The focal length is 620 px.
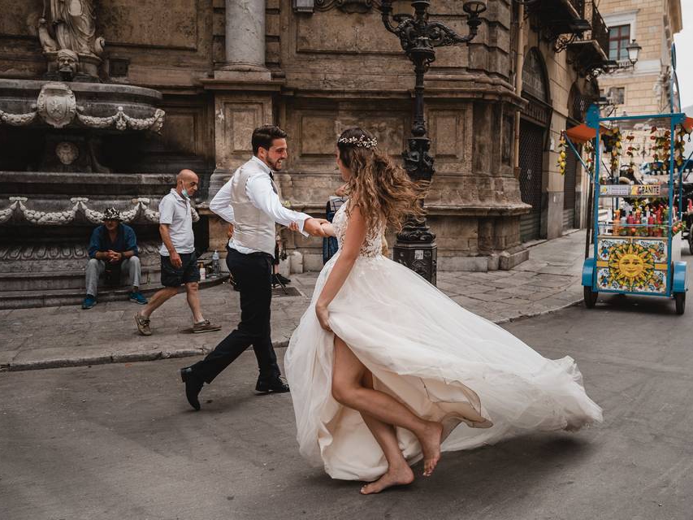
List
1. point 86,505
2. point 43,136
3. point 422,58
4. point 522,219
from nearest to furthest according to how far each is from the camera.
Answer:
point 86,505, point 422,58, point 43,136, point 522,219

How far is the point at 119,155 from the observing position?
11.2 meters

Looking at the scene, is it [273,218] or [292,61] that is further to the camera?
[292,61]

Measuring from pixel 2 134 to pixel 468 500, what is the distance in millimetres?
10296

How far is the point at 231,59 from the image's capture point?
1089 cm

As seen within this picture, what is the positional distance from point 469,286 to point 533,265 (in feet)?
11.1

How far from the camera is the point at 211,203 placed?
16.4 feet

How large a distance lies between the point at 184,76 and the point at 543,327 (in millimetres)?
7752

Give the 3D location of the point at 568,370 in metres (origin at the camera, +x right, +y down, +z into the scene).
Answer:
(1.43, 0.72, 3.98)

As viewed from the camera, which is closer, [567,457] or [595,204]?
[567,457]

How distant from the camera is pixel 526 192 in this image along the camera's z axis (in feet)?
55.3

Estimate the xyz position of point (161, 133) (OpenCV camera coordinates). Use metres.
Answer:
(-3.39, -2.31, 11.46)

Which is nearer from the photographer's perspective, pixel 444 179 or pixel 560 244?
pixel 444 179

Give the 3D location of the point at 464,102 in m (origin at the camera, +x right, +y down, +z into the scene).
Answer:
(2.22, -2.96, 11.65)

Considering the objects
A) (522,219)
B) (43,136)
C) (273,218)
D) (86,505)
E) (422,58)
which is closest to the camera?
(86,505)

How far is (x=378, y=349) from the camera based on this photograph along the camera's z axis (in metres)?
3.22

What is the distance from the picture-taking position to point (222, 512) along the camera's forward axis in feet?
10.5

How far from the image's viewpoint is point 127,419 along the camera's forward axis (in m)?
4.59

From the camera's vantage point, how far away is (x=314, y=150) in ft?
38.8

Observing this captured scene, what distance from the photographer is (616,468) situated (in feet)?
11.8

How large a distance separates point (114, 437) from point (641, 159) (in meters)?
46.9

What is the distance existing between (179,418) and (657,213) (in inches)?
279

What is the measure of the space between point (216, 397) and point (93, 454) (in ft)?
4.03
